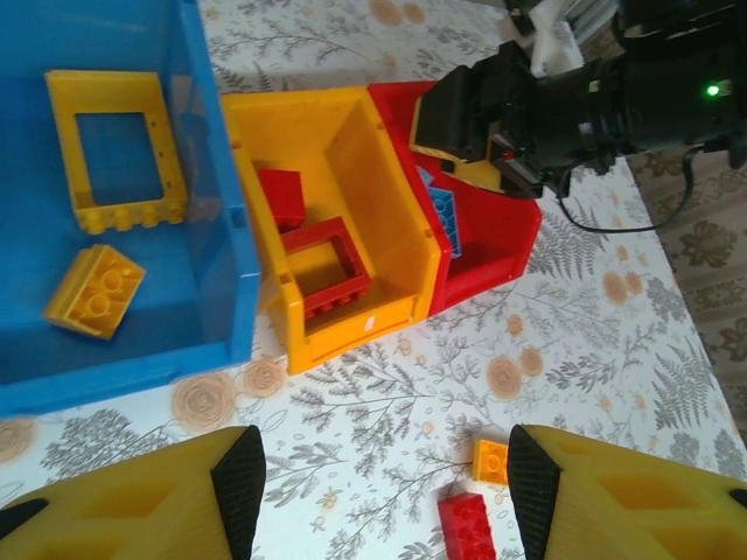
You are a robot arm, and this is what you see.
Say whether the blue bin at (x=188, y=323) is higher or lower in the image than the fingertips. higher
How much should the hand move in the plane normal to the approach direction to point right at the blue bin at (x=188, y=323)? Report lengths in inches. left 5.1 inches, down 3.4 inches
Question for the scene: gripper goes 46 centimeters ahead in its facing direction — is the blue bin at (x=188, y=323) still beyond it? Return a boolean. false
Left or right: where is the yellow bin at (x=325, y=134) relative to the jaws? left
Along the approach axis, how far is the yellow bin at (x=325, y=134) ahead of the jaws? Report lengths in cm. 31.0 centimeters
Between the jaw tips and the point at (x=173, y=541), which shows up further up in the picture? the jaw tips
